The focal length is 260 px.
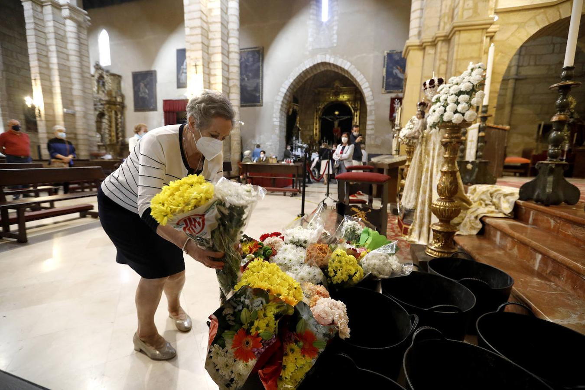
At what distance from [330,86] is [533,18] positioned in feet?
33.0

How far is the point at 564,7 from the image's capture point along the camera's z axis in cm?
530

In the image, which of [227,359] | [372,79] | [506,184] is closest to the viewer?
[227,359]

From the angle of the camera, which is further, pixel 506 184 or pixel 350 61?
pixel 350 61

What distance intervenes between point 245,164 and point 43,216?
4348mm

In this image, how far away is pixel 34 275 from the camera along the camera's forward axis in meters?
2.50

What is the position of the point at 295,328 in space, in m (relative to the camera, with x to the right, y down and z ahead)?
(0.01, 0.41, 0.81)

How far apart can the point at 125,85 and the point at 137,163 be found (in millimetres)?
15422

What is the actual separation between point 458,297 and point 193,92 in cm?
835

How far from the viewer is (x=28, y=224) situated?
4.32 meters

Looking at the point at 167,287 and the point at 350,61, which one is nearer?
the point at 167,287

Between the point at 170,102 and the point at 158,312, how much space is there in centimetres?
1314

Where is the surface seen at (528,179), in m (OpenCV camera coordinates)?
(5.15, -0.34, 5.78)

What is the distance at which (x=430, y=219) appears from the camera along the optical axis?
315 cm

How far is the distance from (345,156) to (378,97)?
19.2ft

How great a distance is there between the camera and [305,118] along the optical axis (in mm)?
15281

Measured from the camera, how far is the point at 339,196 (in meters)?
3.70

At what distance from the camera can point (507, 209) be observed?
254 centimetres

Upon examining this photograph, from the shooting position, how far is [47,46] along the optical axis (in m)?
9.22

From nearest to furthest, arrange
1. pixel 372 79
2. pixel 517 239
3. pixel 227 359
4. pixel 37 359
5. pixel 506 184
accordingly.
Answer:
pixel 227 359
pixel 37 359
pixel 517 239
pixel 506 184
pixel 372 79

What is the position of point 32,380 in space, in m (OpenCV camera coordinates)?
(-1.34, 0.95, 1.36)

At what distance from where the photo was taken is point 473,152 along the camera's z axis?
4.14 meters
